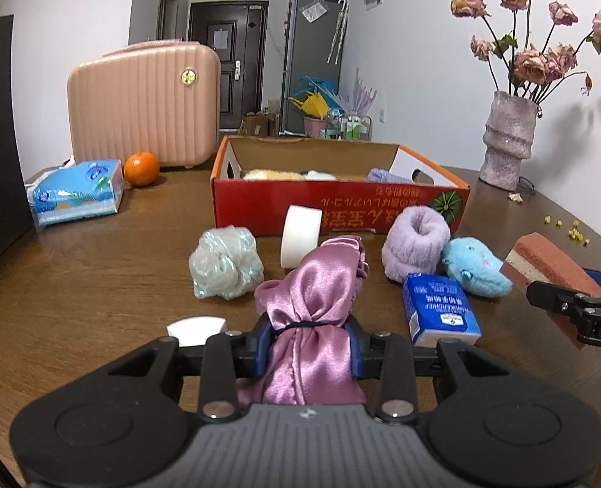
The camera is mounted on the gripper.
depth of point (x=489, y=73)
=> Looking through the camera, point (x=489, y=73) is about 845 millimetres away.
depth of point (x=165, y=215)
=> Looking through the camera, point (x=165, y=215) is about 377 millimetres away.
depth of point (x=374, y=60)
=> Looking through the camera, point (x=374, y=60) is about 1880 millimetres away.
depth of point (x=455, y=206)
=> Looking through the camera, point (x=455, y=206) is about 365 millimetres away.
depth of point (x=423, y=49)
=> Looking through the camera, point (x=423, y=49) is about 1255 millimetres away.
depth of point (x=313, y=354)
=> Looking through the camera, point (x=313, y=354) is about 114 millimetres away.
